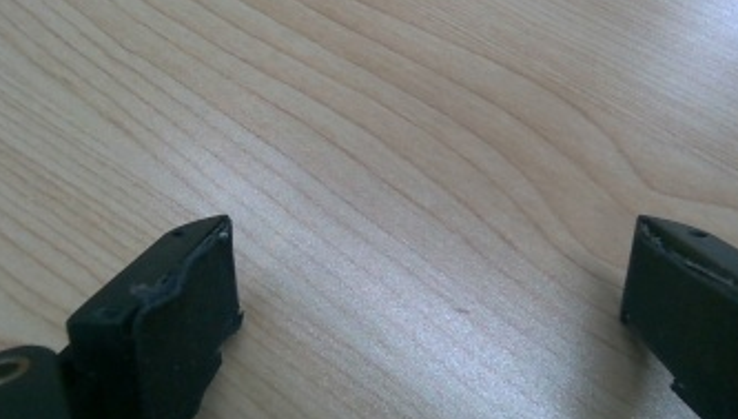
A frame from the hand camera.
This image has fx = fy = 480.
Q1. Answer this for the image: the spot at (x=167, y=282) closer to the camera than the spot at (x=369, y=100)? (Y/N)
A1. Y

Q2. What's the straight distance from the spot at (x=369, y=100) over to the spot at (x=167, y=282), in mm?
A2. 79mm

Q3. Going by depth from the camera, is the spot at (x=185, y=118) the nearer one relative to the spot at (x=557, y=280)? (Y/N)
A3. N

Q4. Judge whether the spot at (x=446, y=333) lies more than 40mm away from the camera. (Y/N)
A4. Y

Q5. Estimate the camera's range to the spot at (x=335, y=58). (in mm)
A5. 139mm

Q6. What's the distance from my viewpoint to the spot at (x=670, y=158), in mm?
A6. 119mm

